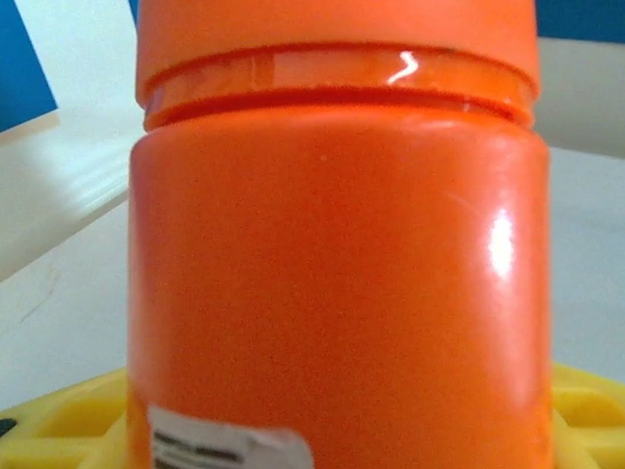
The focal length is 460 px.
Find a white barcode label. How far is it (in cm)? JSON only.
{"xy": [190, 448], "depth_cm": 5.1}
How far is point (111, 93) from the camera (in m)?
0.54
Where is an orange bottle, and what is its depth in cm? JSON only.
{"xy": [339, 301], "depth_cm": 4.7}
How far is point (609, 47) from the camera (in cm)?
58.1
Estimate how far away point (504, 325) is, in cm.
5.1
